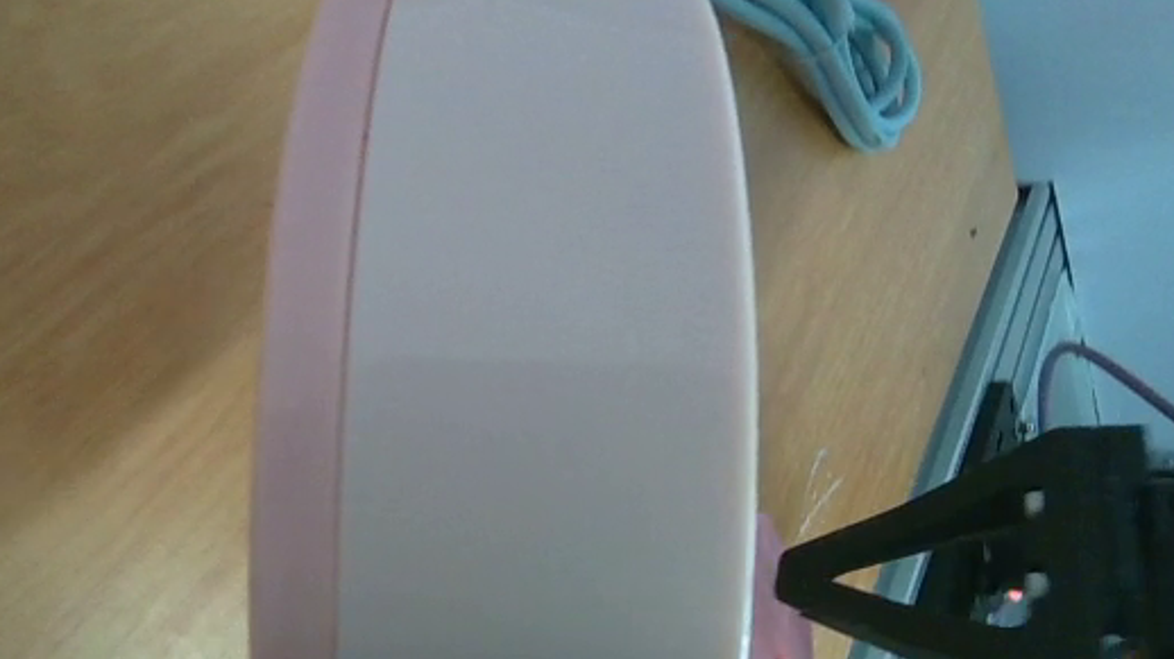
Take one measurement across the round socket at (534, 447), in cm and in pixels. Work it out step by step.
Physical span ≈ 3.3 cm
Edge pixels: (257, 441), (755, 453)
Span in pixels = √((755 - 257)² + (453 - 441)²) = 498 px
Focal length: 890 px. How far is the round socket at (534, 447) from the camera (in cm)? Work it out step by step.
Distance from the camera = focal length · physical span / span in pixels = 890 · 3.3 / 498 = 5.9 cm
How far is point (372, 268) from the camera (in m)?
0.060
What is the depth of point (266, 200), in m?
0.182
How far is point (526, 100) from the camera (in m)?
0.065
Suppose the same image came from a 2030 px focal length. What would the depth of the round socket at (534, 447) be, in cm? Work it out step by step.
Distance from the camera = focal length · physical span / span in pixels = 2030 · 3.3 / 498 = 13.5 cm
